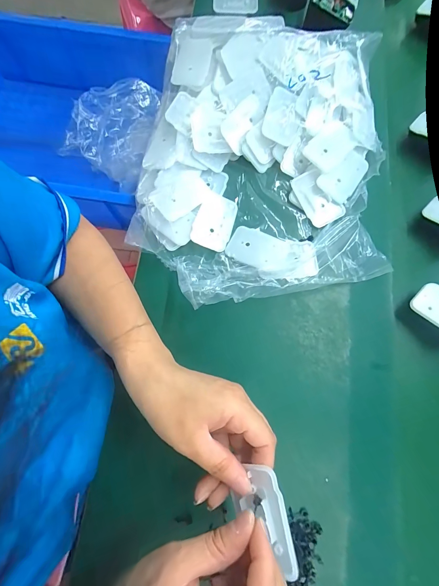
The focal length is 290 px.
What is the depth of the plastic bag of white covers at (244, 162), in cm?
34.8
